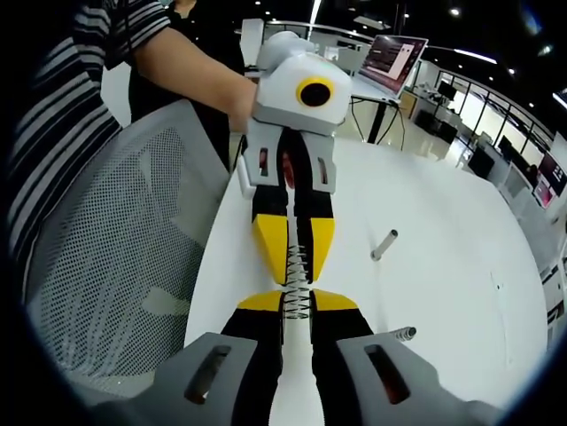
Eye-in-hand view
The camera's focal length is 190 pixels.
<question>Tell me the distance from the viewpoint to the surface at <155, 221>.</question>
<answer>Somewhere near 19.3 centimeters.</answer>
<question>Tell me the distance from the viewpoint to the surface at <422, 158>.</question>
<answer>Somewhere near 51.8 centimeters.</answer>
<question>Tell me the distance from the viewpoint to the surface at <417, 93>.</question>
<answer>Somewhere near 343.4 centimeters.</answer>
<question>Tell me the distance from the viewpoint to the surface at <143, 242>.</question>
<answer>Somewhere near 17.3 centimeters.</answer>
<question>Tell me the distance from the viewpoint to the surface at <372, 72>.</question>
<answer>Somewhere near 52.0 centimeters.</answer>
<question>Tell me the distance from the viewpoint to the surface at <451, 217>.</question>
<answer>Somewhere near 32.8 centimeters.</answer>
